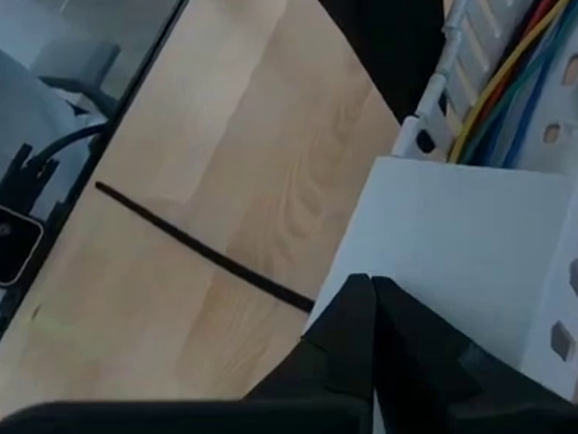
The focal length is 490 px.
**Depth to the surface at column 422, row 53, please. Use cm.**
Approx. 12.9 cm.

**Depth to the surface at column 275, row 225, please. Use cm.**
Approx. 21.8 cm.

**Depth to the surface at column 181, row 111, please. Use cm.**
Approx. 30.3 cm.

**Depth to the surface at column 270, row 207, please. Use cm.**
Approx. 22.4 cm.

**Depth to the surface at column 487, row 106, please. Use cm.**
Approx. 12.5 cm.

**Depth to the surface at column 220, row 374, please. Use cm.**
Approx. 20.4 cm.

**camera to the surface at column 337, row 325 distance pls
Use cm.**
Approx. 8.1 cm.

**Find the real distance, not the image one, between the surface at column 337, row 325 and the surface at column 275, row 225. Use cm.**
Approx. 13.9 cm.

